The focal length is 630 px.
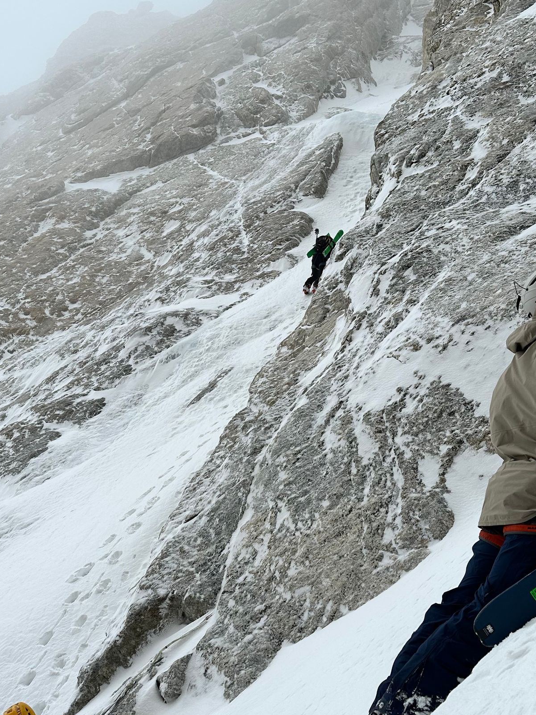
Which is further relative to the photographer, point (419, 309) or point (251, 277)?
point (251, 277)

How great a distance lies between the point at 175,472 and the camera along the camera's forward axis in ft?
39.7

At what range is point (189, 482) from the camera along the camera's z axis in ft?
35.9

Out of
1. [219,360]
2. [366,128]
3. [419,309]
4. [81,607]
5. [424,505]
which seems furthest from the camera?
[366,128]

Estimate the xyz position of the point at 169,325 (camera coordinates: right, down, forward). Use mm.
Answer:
(-3017, -962, 19322)

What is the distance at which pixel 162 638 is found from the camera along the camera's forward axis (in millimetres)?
8493

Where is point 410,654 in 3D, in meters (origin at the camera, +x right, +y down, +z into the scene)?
(0.79, 1.64, 3.46)

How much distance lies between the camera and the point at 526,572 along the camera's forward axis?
3.19m

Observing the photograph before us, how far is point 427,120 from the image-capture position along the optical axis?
1384 centimetres

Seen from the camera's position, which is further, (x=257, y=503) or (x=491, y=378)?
(x=257, y=503)

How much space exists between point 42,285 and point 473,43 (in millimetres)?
19260

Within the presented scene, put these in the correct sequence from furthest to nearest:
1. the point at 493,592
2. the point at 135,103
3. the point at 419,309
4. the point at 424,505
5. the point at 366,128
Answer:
the point at 135,103 > the point at 366,128 > the point at 419,309 > the point at 424,505 > the point at 493,592

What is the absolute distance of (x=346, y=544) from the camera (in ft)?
22.6

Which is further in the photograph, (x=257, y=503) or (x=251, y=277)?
(x=251, y=277)

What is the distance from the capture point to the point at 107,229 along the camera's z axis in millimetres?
30770

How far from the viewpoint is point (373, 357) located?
27.7 ft

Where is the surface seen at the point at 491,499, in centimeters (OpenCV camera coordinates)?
(125, 79, 351)

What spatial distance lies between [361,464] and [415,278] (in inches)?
129

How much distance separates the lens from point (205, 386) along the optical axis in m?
15.5

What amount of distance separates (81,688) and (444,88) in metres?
13.6

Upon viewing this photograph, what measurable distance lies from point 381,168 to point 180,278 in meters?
10.7

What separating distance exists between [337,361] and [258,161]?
83.1ft

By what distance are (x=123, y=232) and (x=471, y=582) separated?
28.5m
